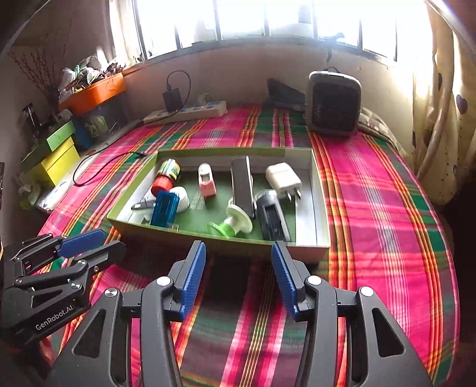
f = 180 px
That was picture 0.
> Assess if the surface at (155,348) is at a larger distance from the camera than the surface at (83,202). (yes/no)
no
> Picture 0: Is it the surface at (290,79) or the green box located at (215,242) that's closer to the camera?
green box located at (215,242)
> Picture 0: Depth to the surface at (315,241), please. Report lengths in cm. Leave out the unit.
17.5
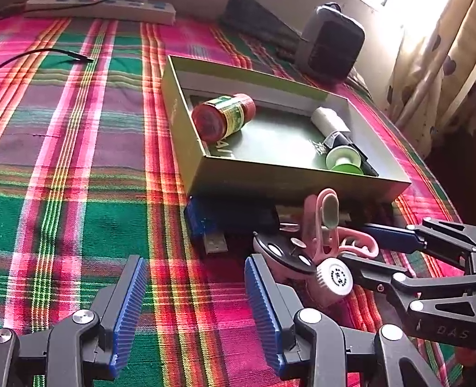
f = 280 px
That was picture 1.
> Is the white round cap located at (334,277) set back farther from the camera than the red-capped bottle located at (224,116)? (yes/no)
no
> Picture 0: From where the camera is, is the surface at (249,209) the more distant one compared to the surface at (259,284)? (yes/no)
yes
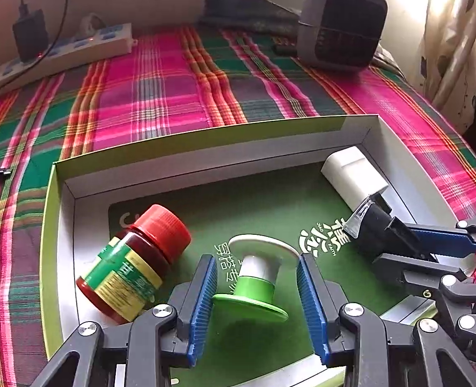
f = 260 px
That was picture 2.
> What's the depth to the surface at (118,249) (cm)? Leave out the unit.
10.3
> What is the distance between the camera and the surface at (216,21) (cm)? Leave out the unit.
36.1
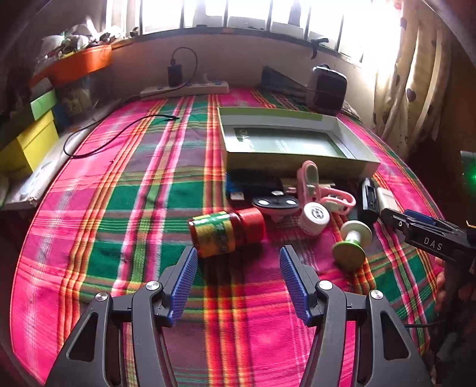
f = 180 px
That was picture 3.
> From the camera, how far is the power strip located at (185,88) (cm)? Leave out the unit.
42.3
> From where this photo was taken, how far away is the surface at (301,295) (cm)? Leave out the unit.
7.3
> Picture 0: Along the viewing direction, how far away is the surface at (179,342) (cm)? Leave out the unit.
11.8
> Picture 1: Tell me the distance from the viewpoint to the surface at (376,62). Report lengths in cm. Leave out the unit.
69.5
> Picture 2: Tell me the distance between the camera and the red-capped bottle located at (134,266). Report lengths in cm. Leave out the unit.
10.0
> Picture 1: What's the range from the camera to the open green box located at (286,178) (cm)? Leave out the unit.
18.7
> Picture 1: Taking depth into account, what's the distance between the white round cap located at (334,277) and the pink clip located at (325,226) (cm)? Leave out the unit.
3.3
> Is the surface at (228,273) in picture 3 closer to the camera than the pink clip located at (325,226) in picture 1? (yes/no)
yes
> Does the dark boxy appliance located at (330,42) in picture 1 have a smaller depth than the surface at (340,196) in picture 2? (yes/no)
no
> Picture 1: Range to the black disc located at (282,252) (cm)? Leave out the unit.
15.7
